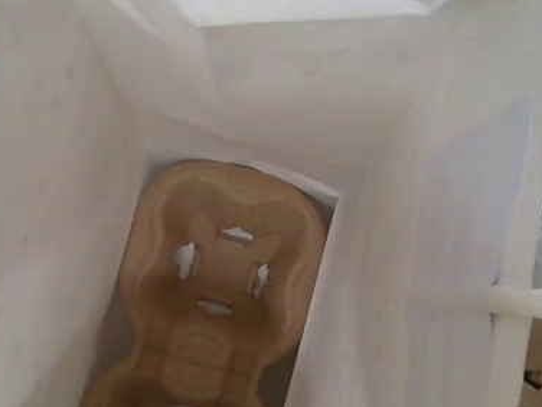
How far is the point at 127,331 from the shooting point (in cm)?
30.6

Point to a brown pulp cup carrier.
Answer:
[205,368]

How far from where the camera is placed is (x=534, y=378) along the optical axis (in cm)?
31.1

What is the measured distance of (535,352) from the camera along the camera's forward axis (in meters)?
0.295

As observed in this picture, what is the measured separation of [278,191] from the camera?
0.283 m
